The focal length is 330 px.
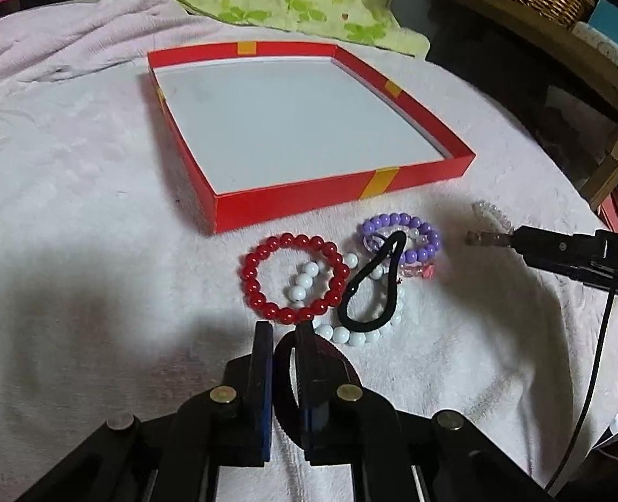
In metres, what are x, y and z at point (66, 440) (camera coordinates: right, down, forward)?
(-0.113, 0.092, 0.105)

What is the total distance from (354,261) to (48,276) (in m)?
0.192

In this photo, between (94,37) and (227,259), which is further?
(94,37)

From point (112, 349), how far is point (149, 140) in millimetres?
182

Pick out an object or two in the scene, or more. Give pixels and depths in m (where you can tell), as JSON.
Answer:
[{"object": "red bead bracelet", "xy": [258, 264]}, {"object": "red shallow box", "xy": [333, 195], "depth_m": 0.225}, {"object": "white bead bracelet", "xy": [354, 338]}, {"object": "dark band", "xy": [282, 387]}, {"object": "purple bead bracelet", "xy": [391, 222]}, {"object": "black hair tie", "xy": [365, 291]}]

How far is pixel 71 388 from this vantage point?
0.121m

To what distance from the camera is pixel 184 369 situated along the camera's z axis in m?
0.147

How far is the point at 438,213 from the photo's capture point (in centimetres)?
26.6

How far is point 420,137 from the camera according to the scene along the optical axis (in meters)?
0.339

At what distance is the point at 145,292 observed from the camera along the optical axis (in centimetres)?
16.5

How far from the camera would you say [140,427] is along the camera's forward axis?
61mm

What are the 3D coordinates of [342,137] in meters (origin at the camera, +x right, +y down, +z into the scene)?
(0.032, -0.105, 0.291)

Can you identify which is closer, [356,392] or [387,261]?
[356,392]

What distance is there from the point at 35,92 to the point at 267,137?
0.335 meters

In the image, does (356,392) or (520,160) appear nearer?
(356,392)

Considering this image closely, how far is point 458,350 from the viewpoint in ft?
0.620

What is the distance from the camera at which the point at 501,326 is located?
20.9 cm

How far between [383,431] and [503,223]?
0.297m
